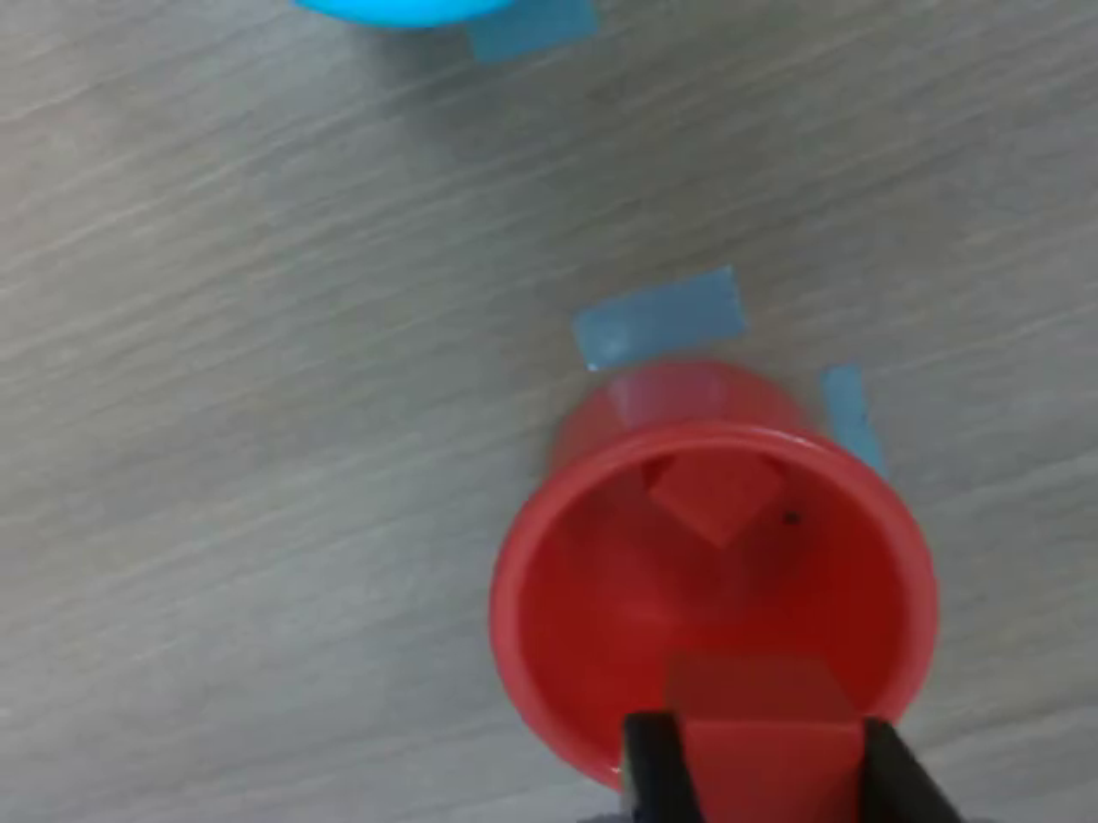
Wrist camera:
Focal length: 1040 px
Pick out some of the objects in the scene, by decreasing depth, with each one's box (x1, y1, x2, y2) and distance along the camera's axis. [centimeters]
- blue tape: [822, 365, 887, 477], 28.3 cm
- blue tape: [573, 267, 746, 370], 27.8 cm
- red cup: [491, 362, 937, 787], 26.5 cm

